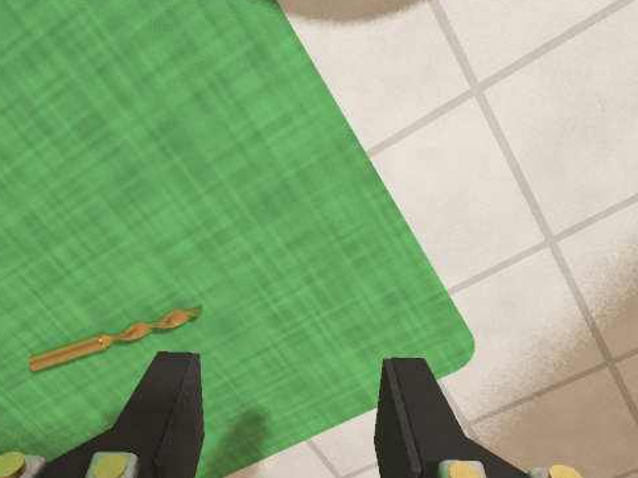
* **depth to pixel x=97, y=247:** 16 centimeters
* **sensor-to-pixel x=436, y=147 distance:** 15 centimeters
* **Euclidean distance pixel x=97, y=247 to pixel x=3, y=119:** 5 centimeters
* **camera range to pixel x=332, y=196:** 15 centimeters
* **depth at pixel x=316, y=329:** 17 centimeters
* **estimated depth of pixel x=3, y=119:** 14 centimeters
